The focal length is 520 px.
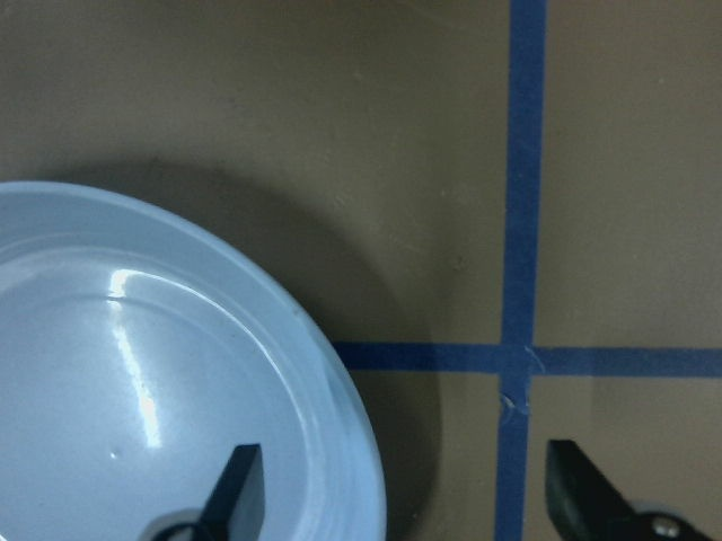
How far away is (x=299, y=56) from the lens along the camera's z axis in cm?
15.4

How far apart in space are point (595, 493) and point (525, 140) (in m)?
0.095

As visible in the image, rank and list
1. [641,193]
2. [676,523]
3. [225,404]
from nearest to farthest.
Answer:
[676,523], [641,193], [225,404]

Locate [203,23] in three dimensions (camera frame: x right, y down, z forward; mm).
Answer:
(-47, -73, 155)

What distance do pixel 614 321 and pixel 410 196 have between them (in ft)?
0.243

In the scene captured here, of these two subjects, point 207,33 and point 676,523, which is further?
point 207,33

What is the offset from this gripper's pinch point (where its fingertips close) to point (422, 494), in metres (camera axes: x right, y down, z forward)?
(0.009, 0.020, 0.023)

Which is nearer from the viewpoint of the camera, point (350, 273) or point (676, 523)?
point (676, 523)

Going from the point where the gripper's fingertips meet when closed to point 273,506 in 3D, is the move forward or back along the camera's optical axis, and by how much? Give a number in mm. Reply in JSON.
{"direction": "forward", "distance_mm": 22}

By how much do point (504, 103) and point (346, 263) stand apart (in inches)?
2.63

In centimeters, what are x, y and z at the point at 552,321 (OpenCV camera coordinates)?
(5.9, 1.6, 16.4)

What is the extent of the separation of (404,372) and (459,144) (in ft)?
0.245

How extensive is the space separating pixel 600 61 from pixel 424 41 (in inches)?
1.94

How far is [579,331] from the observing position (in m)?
0.164

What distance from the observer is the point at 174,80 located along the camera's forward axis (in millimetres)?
159

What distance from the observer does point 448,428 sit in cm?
17.6

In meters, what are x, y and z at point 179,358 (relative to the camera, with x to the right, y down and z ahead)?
(-0.061, 0.029, 0.174)

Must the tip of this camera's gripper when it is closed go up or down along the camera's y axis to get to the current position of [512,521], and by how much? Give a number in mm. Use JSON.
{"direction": "down", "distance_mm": 30}

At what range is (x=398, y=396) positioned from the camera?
0.175 m

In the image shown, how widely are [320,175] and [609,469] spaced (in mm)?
135

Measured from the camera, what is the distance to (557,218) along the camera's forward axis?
6.17 inches

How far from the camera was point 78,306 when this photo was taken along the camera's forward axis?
17.2cm

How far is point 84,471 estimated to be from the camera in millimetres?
189

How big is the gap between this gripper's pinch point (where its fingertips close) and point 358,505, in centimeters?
2.3

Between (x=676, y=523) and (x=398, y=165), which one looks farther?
(x=398, y=165)

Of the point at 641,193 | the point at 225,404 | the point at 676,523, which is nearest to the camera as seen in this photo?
the point at 676,523

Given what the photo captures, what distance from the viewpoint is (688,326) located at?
0.160 metres
